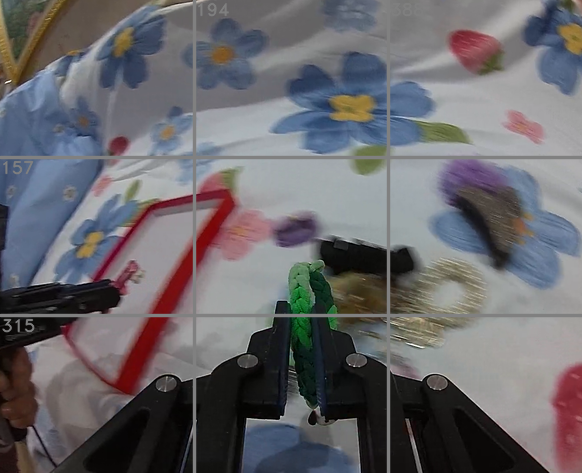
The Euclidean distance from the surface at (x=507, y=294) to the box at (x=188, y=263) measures 0.317 m.
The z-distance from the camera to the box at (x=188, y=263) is 0.283 m.
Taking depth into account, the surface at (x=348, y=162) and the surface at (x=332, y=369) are 0.306 m apart.
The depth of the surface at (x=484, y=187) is 0.214 m.
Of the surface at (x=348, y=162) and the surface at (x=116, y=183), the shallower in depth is the surface at (x=348, y=162).
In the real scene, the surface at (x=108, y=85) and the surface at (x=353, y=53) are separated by 0.628 m, point to point.
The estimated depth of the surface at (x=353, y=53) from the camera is 0.410 m.
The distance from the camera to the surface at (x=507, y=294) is 0.160 m.
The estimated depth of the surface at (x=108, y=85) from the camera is 0.511 m.
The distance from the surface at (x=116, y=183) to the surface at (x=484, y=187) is 0.763 m.
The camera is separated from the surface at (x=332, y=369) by 0.073 m.
